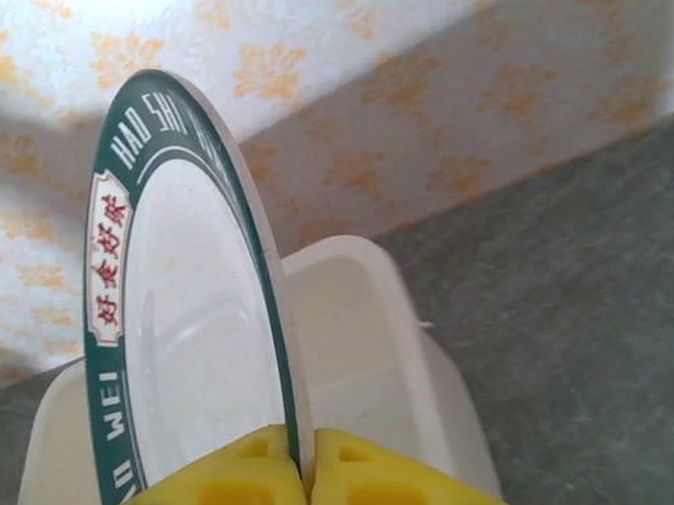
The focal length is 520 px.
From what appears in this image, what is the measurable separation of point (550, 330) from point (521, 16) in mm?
229

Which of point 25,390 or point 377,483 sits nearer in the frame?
point 377,483

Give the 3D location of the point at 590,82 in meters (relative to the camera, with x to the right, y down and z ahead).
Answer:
(0.191, -0.129, 0.398)

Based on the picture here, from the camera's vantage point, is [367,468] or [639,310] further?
[639,310]

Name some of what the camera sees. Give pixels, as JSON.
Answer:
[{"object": "raised plate", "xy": [185, 331]}]

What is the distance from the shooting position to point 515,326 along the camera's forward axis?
421 millimetres

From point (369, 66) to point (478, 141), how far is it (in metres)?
0.126

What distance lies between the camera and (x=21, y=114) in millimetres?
365

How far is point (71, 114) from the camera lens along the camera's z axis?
1.217ft

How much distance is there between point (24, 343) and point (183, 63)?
1.699 ft

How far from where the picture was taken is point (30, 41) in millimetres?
320

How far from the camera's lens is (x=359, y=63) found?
362 mm

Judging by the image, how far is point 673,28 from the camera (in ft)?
1.199

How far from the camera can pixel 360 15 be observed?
332 millimetres

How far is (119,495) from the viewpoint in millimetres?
172

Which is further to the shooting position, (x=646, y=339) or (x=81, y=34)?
(x=646, y=339)

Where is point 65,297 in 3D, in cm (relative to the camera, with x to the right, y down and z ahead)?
(-31.5, 5.2, 58.1)

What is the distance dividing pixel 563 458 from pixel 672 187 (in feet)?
0.725
